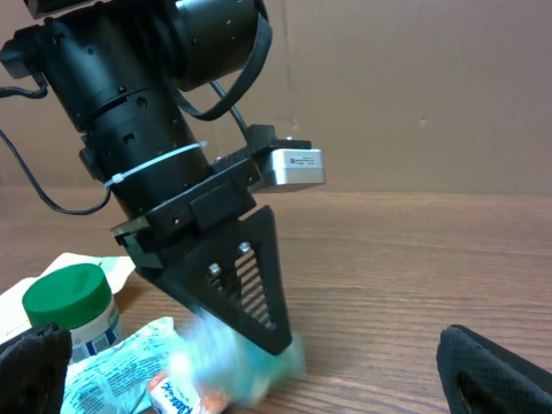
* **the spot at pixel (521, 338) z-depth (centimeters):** 32
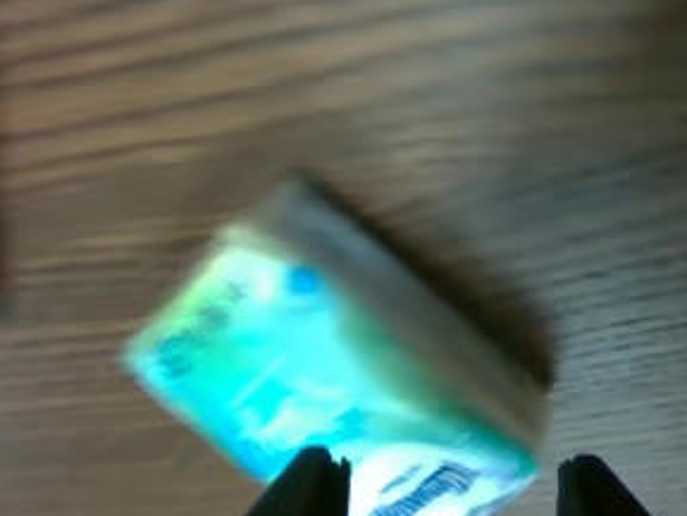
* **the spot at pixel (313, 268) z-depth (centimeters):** 14
